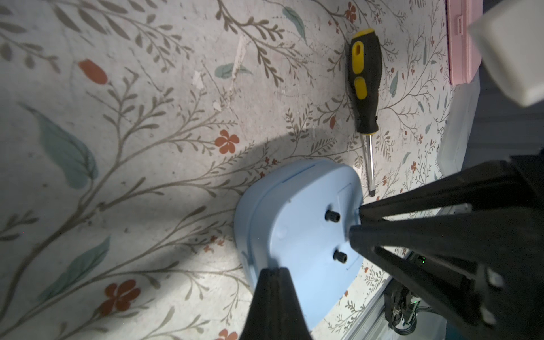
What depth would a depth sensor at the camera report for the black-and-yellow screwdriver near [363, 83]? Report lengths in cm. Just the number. 16.3
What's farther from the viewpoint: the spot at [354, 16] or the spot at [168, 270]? spot at [354, 16]
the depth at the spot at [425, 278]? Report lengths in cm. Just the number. 9.7
